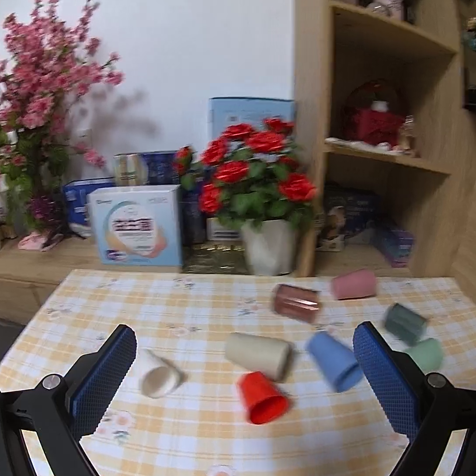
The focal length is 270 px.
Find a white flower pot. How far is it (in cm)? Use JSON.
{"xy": [270, 248], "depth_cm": 70.2}
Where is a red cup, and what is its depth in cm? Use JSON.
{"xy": [275, 405], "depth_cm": 35.2}
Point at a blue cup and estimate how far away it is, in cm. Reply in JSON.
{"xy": [335, 360], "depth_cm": 38.5}
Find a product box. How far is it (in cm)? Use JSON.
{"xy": [134, 220], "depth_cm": 73.8}
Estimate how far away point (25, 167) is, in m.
0.746
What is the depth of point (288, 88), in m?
0.838
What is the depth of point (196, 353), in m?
0.469
